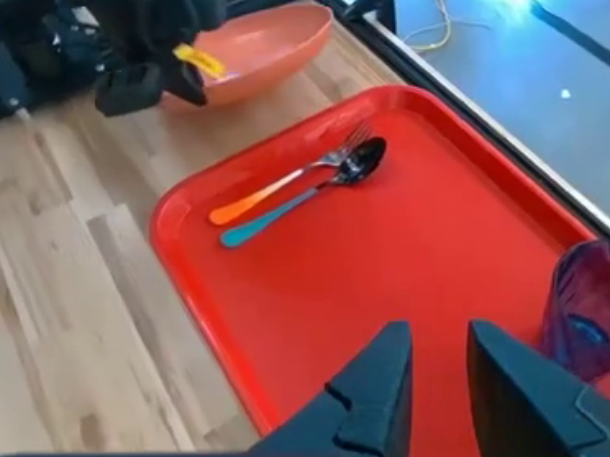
is the point at (292, 82) closer than 200 cm to the camera
Yes or no? Yes.
Relative to the camera, is the point at (194, 367) nearer than the point at (594, 76)? Yes or no? Yes.
how far past the point at (423, 361) is the point at (491, 63), depth-wise
Answer in centimetres. Round it. 153 cm.
Between the point at (156, 31) and the point at (335, 215), what's closest to the camera? The point at (156, 31).
